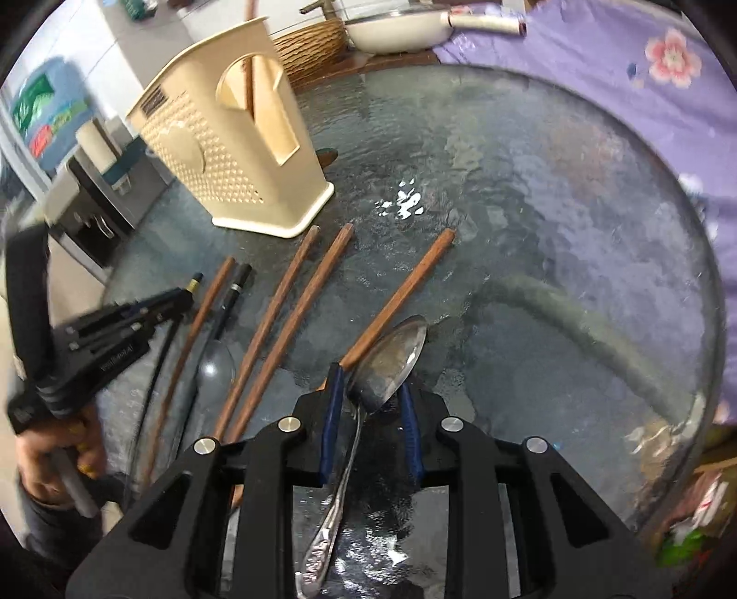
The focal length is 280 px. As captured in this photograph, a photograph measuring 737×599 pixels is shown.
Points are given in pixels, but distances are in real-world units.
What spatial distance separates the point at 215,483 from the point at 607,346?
17.3 cm

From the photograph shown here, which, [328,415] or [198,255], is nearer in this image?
[328,415]

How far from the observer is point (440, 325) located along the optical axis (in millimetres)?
141

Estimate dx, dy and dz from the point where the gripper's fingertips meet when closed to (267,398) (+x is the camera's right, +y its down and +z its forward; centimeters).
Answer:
(-5.7, 2.0, 1.5)

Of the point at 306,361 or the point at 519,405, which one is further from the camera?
the point at 306,361

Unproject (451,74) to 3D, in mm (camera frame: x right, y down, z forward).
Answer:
(138, -372, 350)

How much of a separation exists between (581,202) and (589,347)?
0.371 ft

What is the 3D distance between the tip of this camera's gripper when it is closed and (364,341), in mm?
19

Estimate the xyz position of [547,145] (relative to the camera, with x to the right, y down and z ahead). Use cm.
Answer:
(16.6, -14.1, 19.7)

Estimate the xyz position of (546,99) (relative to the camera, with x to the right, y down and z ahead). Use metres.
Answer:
(0.237, -0.263, 0.249)

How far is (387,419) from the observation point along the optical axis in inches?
4.87

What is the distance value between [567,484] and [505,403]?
0.066 meters

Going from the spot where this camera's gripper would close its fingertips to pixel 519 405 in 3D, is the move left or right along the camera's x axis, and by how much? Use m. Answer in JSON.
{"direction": "right", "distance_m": 0.068}

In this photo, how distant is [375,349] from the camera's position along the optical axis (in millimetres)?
129

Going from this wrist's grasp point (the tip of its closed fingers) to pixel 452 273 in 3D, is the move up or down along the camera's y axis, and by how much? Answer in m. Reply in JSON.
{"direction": "up", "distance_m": 0.050}

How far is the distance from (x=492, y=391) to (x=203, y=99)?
0.209 metres

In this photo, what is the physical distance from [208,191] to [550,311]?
0.877 ft

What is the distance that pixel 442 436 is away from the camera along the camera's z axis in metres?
0.073

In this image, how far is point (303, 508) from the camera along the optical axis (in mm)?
108

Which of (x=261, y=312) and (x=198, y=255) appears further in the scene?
(x=198, y=255)

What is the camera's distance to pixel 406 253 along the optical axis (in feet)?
0.563

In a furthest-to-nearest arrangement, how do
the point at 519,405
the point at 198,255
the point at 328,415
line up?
the point at 198,255 → the point at 519,405 → the point at 328,415

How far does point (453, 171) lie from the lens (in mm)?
203

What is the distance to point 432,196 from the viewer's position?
0.192m

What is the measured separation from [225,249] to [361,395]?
0.188 m

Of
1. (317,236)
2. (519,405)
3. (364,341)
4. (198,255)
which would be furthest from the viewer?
(198,255)

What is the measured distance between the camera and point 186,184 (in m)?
0.212
